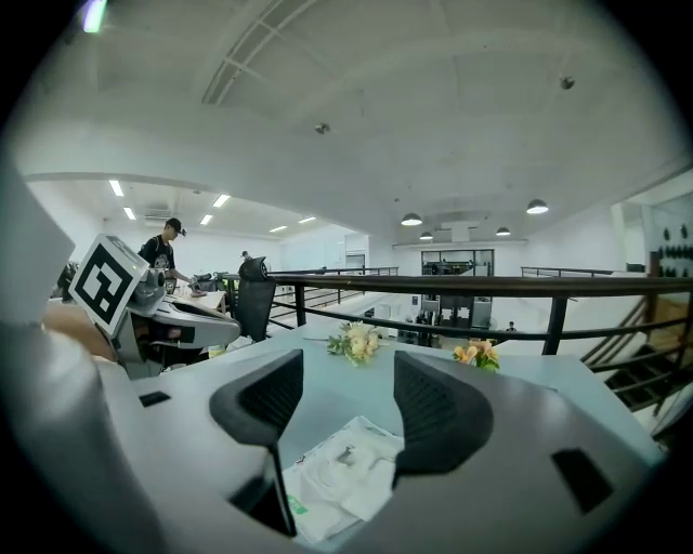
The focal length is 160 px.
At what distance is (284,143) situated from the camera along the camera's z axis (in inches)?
86.69

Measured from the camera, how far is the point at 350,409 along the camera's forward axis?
0.962ft

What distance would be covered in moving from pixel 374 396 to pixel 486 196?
18.266 feet

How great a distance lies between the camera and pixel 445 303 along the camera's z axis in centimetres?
632.8

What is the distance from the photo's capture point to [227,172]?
5.831 feet

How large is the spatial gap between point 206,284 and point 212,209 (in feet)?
9.995

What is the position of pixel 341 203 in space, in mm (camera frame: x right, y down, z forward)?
(-154, -1641, 3658)

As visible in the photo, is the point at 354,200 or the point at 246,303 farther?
the point at 354,200

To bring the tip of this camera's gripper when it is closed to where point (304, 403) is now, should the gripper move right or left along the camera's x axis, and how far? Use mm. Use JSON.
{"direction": "left", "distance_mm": 92}

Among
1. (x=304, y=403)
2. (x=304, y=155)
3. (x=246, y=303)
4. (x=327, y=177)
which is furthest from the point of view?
(x=327, y=177)

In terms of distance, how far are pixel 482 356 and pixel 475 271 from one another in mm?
6541

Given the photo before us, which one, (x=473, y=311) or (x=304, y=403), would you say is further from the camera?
(x=473, y=311)

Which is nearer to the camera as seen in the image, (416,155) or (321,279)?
(321,279)

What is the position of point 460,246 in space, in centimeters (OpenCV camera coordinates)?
(425.7, -105.1, 544.9)

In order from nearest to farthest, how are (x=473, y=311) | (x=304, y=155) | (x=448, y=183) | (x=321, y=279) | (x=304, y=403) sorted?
1. (x=304, y=403)
2. (x=321, y=279)
3. (x=304, y=155)
4. (x=448, y=183)
5. (x=473, y=311)

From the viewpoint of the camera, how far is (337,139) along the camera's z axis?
8.160 ft

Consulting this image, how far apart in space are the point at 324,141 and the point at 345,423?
11.811ft

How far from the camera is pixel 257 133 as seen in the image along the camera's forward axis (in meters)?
1.835

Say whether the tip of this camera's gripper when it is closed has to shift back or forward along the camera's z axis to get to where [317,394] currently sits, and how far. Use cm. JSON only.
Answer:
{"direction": "forward", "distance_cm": 23.4}

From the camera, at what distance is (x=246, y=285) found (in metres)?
1.178

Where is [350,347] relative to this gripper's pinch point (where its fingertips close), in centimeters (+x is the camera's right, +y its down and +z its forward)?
(1.4, 19.2, 40.7)

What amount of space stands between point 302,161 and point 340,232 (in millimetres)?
3292

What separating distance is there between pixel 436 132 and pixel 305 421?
12.191ft

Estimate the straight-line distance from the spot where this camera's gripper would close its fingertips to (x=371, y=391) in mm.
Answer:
346

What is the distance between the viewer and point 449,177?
325.0 centimetres

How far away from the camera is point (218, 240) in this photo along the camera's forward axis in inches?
186.27

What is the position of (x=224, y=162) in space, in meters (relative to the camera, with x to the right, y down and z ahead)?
(-1.714, -1.544, 1.688)
